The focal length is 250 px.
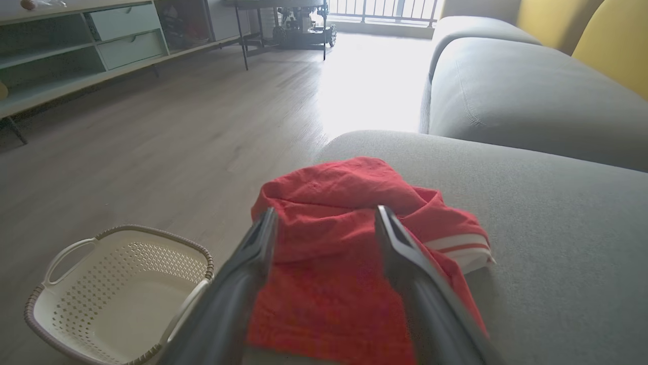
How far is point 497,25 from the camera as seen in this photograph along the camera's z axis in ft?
5.28

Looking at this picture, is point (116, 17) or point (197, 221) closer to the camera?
point (197, 221)

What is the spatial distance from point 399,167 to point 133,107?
5.638 ft

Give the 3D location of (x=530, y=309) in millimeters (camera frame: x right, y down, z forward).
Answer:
(160, 90, 185)

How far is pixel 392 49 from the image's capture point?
263.2 centimetres

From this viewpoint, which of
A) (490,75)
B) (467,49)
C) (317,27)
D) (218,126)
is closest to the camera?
(490,75)

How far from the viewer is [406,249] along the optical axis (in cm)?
7.8

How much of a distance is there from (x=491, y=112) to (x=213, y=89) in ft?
5.43

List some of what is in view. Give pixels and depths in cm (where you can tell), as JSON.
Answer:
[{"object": "floor", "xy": [152, 126], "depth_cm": 124.3}, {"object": "cushions", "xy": [608, 41]}]

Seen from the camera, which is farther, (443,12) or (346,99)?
(443,12)

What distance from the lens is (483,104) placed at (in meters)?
0.59

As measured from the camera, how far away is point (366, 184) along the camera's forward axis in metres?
0.22

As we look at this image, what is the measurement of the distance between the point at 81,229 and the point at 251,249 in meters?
0.98

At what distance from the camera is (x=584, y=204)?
0.889 ft

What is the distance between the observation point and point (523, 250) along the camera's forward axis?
0.23 m

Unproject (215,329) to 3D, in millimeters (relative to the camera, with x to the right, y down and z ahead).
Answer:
(-27, 34, 61)

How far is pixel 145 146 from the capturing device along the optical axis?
1100 millimetres

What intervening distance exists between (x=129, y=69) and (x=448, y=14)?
2638mm
